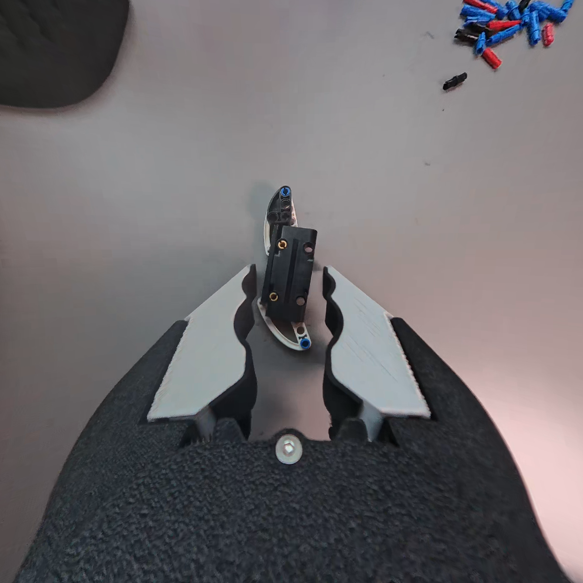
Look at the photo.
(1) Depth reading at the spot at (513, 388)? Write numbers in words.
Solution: one hundred fifty-two millimetres
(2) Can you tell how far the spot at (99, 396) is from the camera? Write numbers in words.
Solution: one hundred forty-eight millimetres
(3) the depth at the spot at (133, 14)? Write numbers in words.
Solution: one hundred eighty millimetres
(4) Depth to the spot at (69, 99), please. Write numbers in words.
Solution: one hundred sixty-seven millimetres
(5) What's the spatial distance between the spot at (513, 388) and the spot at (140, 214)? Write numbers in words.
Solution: two hundred sixty-three millimetres
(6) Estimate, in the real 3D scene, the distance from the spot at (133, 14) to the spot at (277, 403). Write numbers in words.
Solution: two hundred ninety-five millimetres
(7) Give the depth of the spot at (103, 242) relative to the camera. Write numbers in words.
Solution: one hundred sixty millimetres
